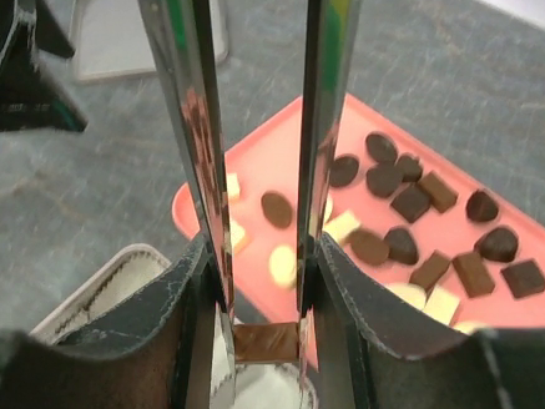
Find the depth of point (482, 161). Answer in m.
roughly 0.466 m

Using depth, how far is point (533, 216) from point (105, 218) in m?
roughly 0.387 m

Tell me the distance from the viewpoint to point (105, 218). Answer in m.
roughly 0.449 m

Camera-to-point (241, 111) range in m?
roughly 0.510 m

